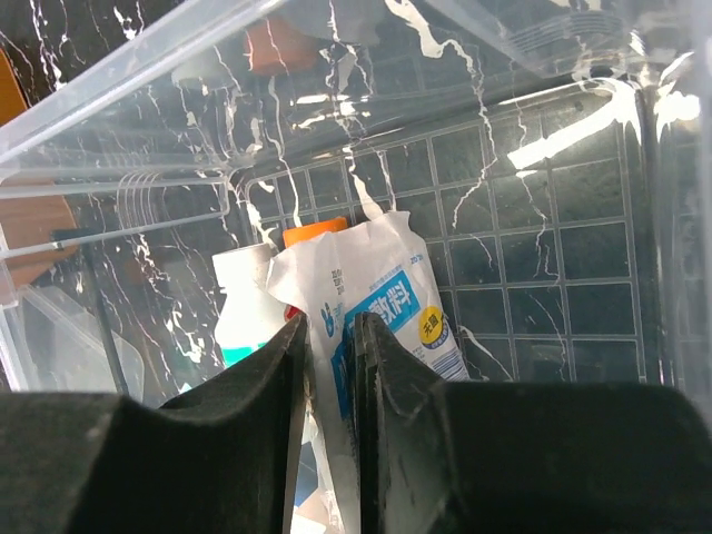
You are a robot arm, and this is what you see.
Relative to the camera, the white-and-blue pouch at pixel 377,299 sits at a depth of 6.2 inches.
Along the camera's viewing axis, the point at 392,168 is 7.6 inches out.
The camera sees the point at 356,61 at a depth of 7.5 inches.
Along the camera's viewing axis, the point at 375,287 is 6.2 inches out.
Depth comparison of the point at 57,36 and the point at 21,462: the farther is the point at 57,36.
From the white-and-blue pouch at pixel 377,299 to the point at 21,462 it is 5.2 inches.
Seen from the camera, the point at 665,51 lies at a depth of 5.3 inches.
